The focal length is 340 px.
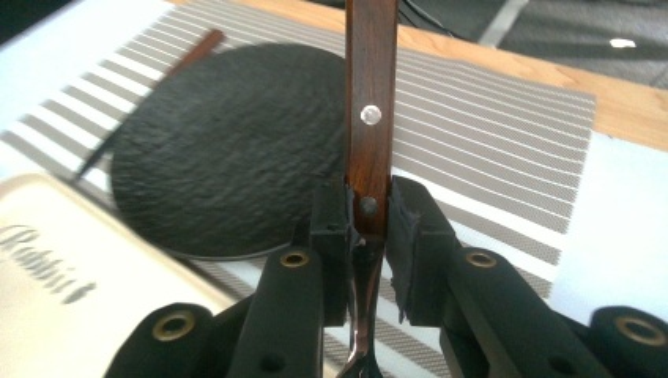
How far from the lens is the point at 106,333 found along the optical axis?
0.671 ft

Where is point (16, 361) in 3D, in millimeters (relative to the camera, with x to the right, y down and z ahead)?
(-186, 101, 201)

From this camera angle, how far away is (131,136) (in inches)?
10.60

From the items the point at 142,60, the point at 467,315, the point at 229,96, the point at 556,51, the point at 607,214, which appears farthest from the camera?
the point at 556,51

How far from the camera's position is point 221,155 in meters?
0.266

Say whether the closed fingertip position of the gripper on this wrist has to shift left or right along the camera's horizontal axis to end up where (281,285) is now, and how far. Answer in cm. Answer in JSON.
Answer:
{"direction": "left", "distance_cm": 1.8}

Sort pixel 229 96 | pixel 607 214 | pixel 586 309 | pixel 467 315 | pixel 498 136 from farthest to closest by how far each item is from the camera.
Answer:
pixel 229 96
pixel 498 136
pixel 607 214
pixel 586 309
pixel 467 315

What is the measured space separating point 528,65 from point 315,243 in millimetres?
349

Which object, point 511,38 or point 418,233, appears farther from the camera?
point 511,38

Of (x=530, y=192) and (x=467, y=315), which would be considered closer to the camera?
(x=467, y=315)

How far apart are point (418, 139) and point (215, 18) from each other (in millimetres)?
286

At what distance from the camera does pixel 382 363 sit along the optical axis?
186 millimetres

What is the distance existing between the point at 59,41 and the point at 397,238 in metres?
0.486

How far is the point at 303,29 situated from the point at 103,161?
24.2cm

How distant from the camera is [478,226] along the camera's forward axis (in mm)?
223

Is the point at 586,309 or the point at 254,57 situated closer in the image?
the point at 586,309

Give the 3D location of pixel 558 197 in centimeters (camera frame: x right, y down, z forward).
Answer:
(15.2, 0.6, 22.9)

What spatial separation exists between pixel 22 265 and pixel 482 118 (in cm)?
35.4

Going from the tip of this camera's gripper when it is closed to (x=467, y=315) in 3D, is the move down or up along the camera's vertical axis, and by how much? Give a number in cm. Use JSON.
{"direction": "down", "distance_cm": 1.6}

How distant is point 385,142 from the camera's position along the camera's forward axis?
8.5cm

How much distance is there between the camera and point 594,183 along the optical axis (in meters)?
0.234

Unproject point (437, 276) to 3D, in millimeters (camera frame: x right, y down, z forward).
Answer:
(23, 19, 75)

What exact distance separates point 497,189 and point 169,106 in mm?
269

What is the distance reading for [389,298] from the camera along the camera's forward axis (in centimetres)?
20.3

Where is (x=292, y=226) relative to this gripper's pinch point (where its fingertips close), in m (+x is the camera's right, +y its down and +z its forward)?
(-0.035, 0.017, 0.103)

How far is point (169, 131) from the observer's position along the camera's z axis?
0.279 m

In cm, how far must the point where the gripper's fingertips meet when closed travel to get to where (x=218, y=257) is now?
12.3
